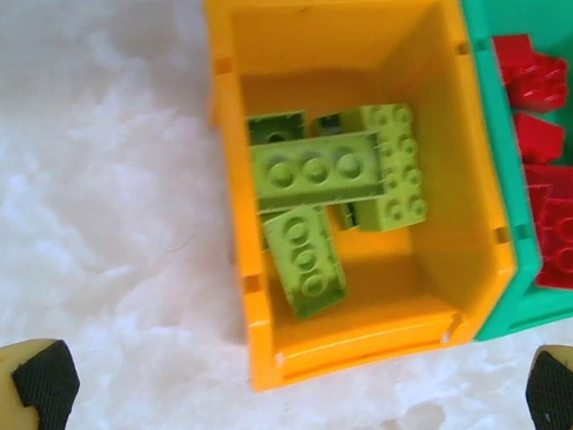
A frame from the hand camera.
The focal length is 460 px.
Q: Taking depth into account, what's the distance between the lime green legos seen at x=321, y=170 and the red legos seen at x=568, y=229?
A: ~5.6 inches
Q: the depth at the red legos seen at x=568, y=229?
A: ~9.7 inches
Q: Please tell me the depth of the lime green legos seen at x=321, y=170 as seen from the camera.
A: ~8.7 inches
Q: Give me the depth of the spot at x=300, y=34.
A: ~8.9 inches
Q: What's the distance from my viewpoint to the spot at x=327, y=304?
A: ~10.0 inches
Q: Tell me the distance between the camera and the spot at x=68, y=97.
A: ~9.9 inches
